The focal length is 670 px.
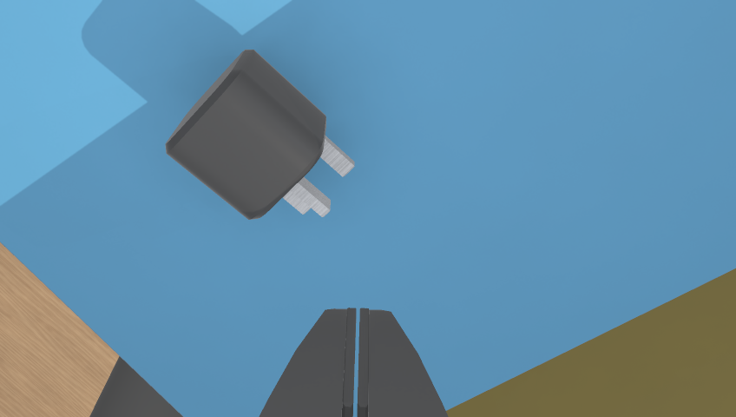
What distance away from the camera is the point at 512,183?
10.50 inches

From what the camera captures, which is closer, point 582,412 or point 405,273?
point 405,273

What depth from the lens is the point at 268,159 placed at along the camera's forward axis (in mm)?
212

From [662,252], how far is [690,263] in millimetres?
14

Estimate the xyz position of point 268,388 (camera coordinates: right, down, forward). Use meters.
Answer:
(-0.047, 0.084, 0.312)

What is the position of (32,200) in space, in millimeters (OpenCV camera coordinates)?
(-134, -3, 267)

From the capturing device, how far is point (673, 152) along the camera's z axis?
0.858 ft

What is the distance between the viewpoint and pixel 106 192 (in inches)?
10.47

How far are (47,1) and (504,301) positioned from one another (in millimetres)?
214

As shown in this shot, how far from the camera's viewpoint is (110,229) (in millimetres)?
273

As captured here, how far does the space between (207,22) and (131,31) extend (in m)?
0.028

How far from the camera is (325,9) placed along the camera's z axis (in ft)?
0.772

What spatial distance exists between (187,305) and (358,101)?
11.9cm

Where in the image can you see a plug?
(256, 141)

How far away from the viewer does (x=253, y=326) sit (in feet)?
0.972

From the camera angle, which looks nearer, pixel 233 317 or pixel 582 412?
pixel 233 317

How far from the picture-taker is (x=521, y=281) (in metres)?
0.287

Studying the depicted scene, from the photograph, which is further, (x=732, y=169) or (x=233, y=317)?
(x=233, y=317)
